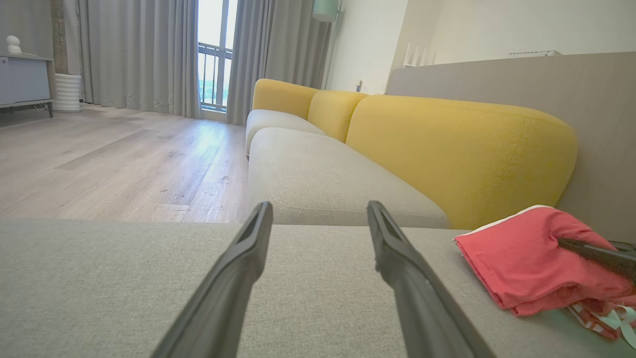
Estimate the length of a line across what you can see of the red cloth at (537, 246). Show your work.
True size ≈ 13.2 cm
Edges: (523, 211), (562, 307)
Size in pixels = √((562 − 523)² + (307 − 211)²) = 104 px
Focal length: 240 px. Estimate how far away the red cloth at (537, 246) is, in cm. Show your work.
Depth = focal length × true size / size in pixels = 240 × 13.2 / 104 = 30.5 cm
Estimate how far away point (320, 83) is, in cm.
351.4
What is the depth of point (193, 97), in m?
3.173
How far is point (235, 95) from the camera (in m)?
3.310
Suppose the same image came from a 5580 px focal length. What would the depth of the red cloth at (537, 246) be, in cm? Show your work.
Depth = focal length × true size / size in pixels = 5580 × 13.2 / 104 = 708.2 cm
